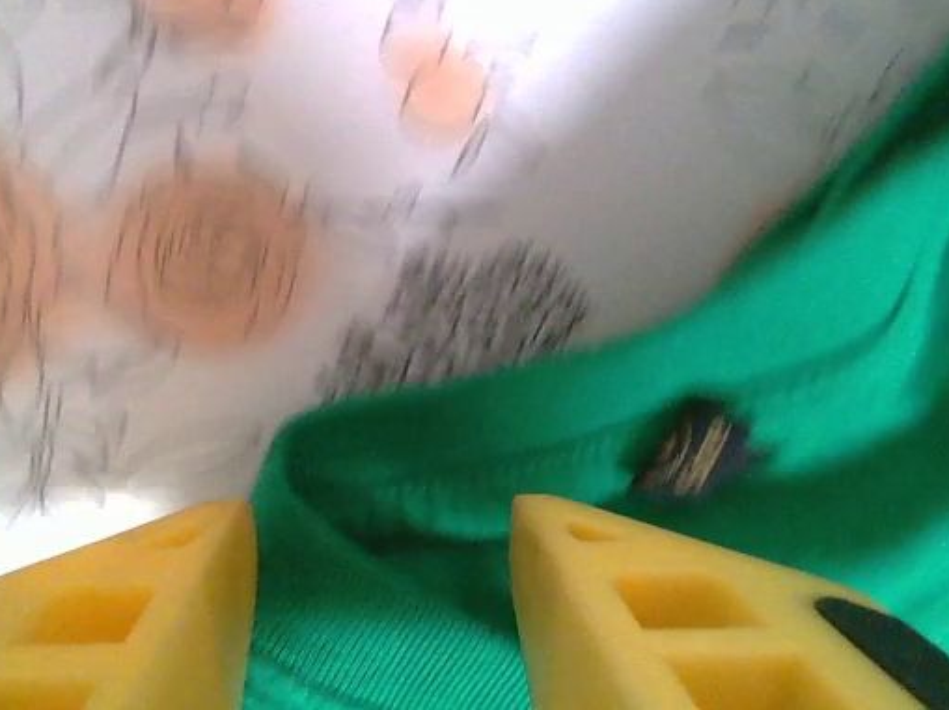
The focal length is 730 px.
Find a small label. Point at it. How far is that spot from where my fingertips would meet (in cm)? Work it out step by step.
Where the fingertips would meet: pixel (383, 529), depth ~ 9.4 cm
Small label: pixel (690, 450), depth ~ 11.8 cm
Forward = object depth - fingertip depth = 11.8 - 9.4 = 2.4 cm
Right of the fingertips ~ 5.1 cm
Down from the fingertips ~ -0.4 cm
Distance = sqrt(forward**2 + right**2 + down**2) = sqrt(2.4**2 + 5.1**2 + (-0.4)**2) = 5.7 cm
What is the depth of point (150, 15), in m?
0.102
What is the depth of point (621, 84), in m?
0.116
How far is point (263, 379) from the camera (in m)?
0.112
